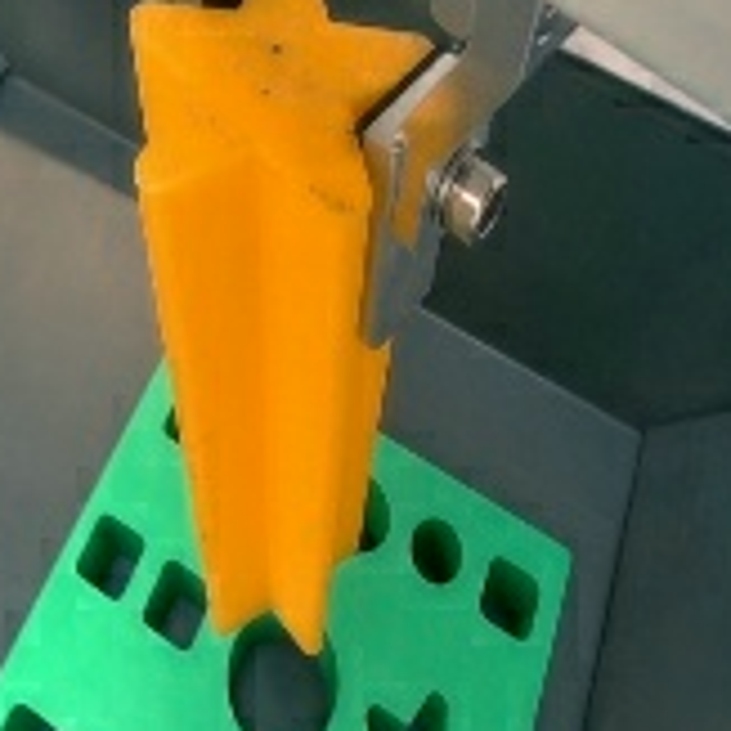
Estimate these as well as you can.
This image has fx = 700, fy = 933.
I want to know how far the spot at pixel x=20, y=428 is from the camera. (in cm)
It's about 40.3 centimetres away.
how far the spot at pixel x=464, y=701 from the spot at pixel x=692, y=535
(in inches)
It comes to 6.2 inches.
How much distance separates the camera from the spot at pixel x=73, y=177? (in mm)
I'd estimate 479 millimetres.
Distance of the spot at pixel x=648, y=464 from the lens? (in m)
Looks like 0.450 metres.
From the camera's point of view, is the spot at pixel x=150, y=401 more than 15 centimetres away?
yes
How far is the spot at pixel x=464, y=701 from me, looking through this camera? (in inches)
I'd estimate 13.3 inches.
